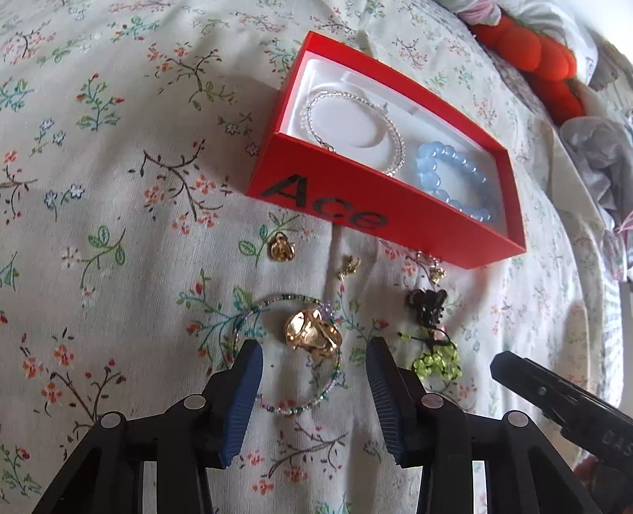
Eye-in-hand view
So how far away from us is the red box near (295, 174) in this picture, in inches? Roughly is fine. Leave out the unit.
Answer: 5
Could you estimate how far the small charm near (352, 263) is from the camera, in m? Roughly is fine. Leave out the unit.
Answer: 0.17
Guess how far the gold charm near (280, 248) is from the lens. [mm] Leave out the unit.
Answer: 155
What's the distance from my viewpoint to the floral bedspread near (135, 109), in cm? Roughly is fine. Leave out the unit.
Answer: 13
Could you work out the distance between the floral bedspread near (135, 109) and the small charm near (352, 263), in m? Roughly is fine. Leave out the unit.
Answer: 0.16
